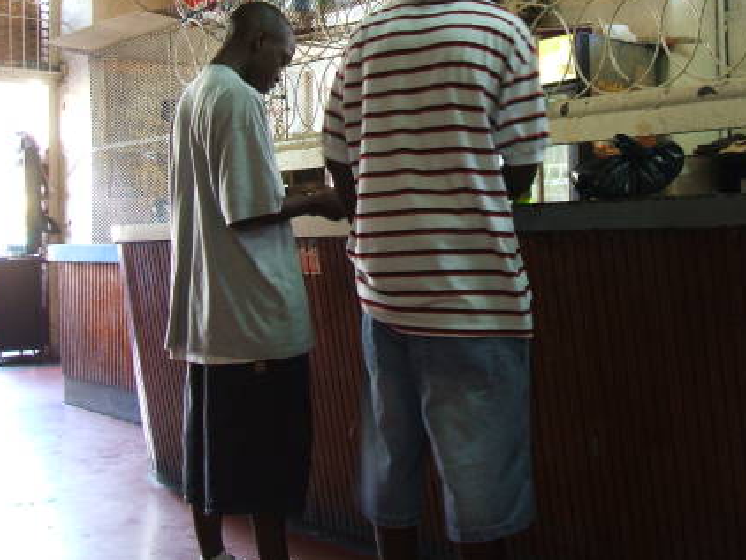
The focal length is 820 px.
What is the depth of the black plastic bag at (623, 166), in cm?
200.4
